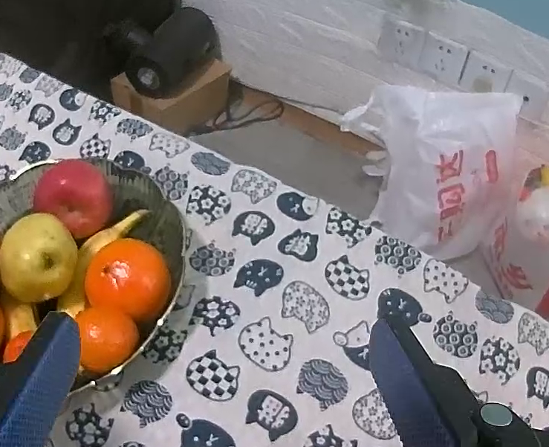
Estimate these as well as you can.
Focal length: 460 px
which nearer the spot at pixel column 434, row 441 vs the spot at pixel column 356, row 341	The spot at pixel column 434, row 441
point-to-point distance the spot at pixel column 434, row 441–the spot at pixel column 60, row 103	54.1 cm
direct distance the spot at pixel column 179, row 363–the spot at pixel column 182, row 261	7.7 cm
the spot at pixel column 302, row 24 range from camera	87.3 cm
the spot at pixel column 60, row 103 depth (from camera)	49.7 cm
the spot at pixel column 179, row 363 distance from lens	32.3 cm
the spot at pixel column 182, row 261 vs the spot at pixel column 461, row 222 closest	The spot at pixel column 182, row 261
